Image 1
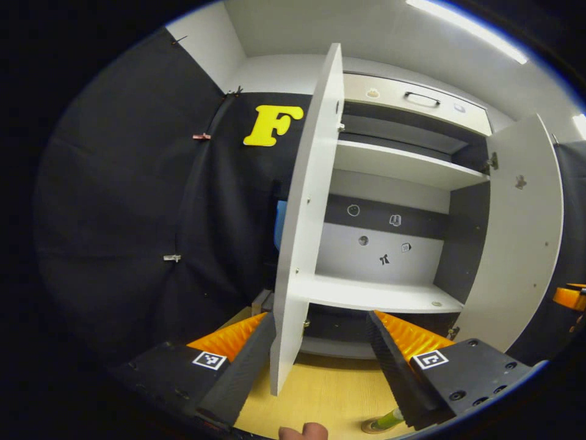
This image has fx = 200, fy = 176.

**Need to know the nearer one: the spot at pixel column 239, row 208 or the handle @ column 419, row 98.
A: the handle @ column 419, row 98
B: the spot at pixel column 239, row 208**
A

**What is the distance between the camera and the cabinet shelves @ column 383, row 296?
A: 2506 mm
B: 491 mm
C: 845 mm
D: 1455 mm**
B

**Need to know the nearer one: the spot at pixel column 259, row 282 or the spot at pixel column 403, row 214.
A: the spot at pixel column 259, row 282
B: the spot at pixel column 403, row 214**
B

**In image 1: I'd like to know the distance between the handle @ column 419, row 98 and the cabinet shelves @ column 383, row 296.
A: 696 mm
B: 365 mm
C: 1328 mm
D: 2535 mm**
A

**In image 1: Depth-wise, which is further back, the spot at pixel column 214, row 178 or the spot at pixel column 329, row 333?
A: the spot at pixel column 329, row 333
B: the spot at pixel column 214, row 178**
B

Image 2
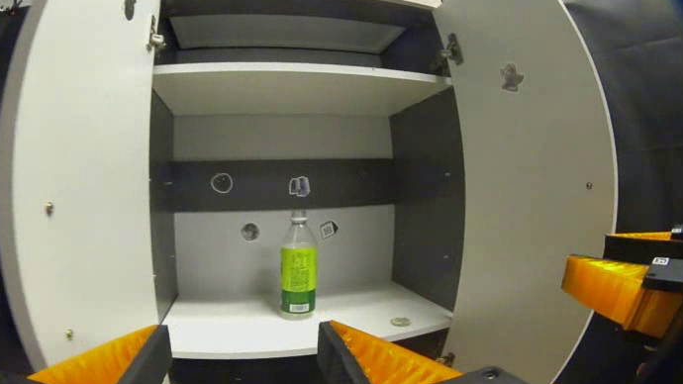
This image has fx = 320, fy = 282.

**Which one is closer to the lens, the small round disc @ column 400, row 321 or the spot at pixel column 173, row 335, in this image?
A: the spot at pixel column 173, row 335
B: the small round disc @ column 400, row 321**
A

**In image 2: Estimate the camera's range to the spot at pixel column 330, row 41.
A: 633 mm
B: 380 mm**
A

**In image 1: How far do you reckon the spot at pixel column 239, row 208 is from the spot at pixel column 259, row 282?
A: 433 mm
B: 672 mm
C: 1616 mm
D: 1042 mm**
A

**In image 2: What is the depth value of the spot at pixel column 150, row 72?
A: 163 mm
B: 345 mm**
B

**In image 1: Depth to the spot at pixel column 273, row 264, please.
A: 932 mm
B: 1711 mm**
A

